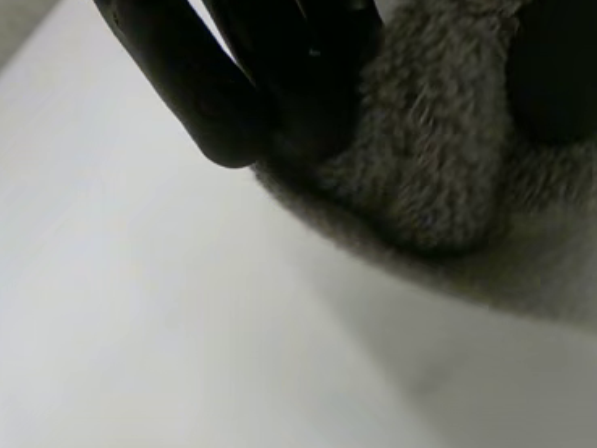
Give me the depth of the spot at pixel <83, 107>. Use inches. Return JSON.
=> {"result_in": 20.0}
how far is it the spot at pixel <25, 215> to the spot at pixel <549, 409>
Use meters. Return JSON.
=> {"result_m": 0.398}
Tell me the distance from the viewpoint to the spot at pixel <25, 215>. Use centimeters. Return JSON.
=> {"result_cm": 48.5}
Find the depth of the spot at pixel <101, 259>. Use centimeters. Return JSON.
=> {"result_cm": 39.9}
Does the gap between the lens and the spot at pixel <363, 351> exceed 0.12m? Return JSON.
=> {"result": true}
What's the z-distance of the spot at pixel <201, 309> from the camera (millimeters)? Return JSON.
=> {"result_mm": 325}
